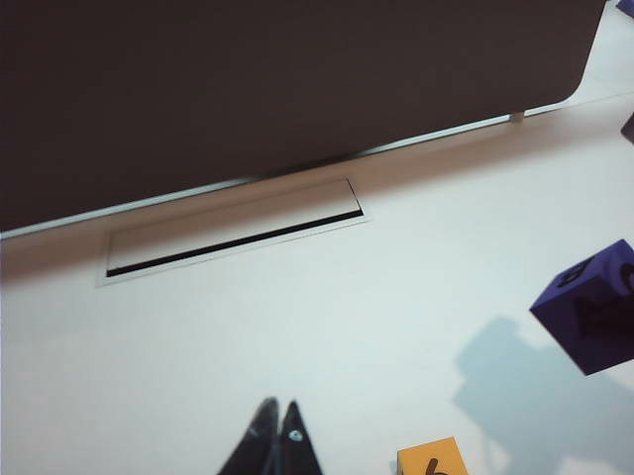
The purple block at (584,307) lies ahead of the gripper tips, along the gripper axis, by 0.151 m.
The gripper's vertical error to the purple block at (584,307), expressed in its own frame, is 0.086 m down.
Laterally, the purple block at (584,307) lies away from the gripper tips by 0.161 m right.
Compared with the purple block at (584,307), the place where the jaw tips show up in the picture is lower.
